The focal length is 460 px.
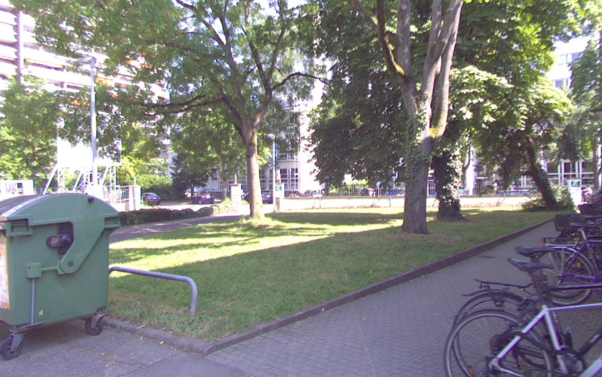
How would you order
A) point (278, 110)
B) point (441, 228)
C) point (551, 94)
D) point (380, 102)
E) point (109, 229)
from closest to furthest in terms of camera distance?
point (109, 229)
point (441, 228)
point (380, 102)
point (551, 94)
point (278, 110)

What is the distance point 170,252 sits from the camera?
10106mm

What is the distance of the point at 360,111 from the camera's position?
2147 centimetres

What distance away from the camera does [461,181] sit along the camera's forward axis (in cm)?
1790

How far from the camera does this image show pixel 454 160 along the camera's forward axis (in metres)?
17.7

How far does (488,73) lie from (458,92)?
1.08m

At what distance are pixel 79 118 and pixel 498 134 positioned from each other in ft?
55.9

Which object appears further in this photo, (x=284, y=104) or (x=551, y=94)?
(x=284, y=104)

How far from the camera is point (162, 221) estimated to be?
2194 centimetres

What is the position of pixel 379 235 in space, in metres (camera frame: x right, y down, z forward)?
(1.99, 1.15, 11.64)

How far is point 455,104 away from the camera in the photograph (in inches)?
565

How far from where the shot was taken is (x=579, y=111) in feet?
70.0

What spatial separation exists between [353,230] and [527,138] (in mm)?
12750

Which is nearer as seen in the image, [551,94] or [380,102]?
[380,102]

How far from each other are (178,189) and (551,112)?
45.7 metres

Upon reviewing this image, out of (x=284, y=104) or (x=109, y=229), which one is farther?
(x=284, y=104)

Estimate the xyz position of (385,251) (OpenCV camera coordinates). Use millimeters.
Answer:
(1685, 1223, 9197)

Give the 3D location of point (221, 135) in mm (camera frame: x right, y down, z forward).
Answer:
(-3621, -2349, 20829)

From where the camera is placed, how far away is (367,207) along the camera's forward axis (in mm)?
29701

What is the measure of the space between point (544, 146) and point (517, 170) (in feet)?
9.64

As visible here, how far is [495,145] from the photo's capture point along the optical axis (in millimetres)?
20993

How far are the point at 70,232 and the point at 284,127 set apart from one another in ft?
65.6

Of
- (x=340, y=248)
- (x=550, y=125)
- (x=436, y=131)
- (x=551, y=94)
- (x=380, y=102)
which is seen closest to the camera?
(x=340, y=248)
